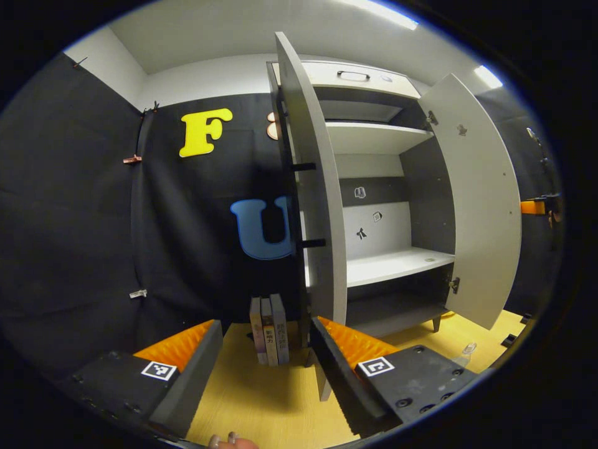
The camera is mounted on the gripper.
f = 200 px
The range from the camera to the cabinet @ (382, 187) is 77 centimetres.
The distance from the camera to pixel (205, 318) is 85 centimetres.
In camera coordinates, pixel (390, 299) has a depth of 70 centimetres.
